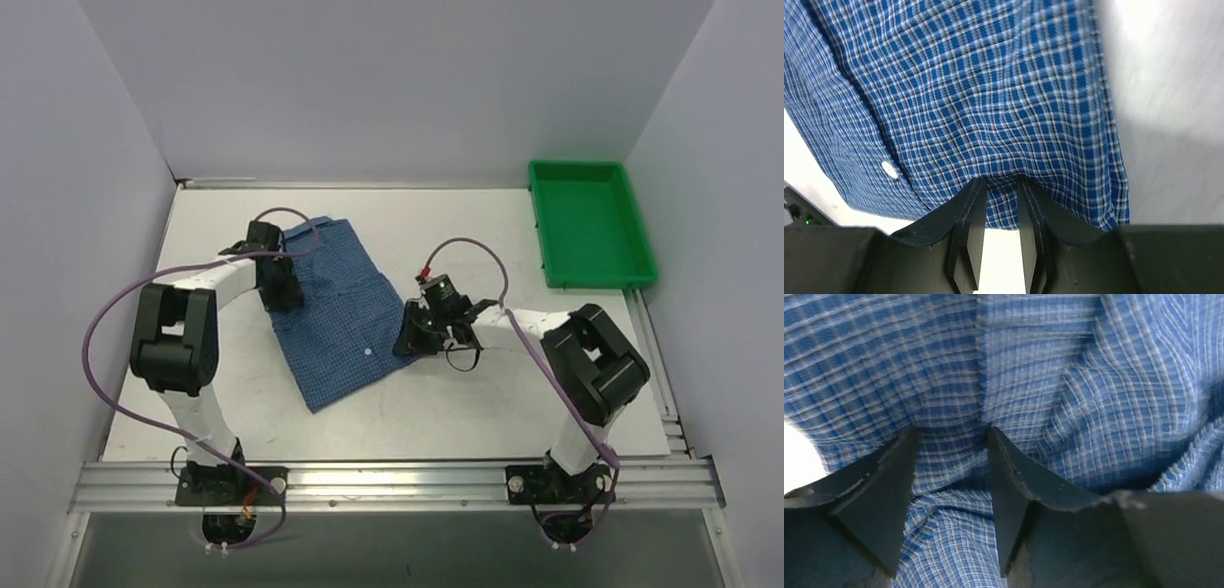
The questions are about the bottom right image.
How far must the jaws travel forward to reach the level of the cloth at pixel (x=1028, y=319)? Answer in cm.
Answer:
2.1
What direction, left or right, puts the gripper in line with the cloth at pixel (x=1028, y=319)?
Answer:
right
